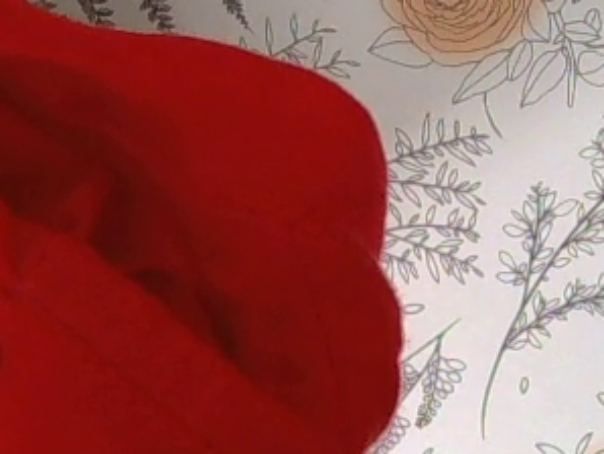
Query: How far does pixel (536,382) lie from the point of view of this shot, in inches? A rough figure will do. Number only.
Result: 8
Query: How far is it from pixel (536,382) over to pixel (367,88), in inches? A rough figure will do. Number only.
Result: 3
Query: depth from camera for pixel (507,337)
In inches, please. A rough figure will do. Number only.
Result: 8
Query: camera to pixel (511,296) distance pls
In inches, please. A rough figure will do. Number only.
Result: 8
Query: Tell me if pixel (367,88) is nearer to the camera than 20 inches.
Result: Yep
